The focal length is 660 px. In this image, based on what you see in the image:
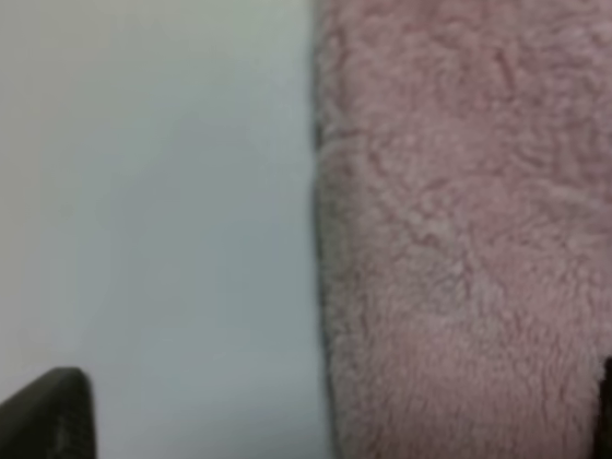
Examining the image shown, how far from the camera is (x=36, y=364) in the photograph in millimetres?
123

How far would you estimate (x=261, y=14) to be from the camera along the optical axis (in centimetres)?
11.5

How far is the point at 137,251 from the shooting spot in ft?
0.394

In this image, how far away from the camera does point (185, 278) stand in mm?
121

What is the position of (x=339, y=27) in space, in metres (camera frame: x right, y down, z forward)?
(0.006, -0.035, 0.115)

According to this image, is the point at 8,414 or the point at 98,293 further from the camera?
the point at 98,293

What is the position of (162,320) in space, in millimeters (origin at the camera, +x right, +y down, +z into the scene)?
(-26, 17, 123)

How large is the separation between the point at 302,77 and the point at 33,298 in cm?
6.2

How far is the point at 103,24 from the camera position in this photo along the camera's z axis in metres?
0.115

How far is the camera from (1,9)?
0.375 ft

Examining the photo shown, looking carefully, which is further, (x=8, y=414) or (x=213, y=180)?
(x=213, y=180)

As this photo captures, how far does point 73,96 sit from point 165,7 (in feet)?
0.072

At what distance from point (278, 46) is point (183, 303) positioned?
1.92 inches

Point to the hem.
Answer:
(322, 307)

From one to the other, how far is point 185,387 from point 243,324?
16 mm

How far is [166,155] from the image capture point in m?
0.118

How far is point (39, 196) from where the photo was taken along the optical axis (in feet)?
0.388
